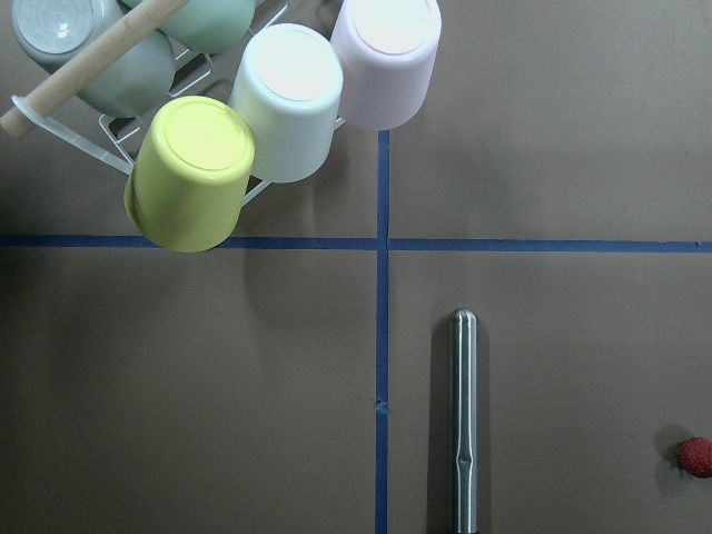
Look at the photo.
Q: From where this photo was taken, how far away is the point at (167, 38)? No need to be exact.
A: About 36 cm.
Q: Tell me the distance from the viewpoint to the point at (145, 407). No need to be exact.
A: About 43 cm.
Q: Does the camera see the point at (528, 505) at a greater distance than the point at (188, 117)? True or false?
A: True.
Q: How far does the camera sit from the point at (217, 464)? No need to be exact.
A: About 42 cm.
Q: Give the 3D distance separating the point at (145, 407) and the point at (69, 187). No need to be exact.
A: About 20 cm.
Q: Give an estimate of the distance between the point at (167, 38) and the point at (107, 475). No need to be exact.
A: About 34 cm.
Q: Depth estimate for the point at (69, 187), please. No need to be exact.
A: About 44 cm.
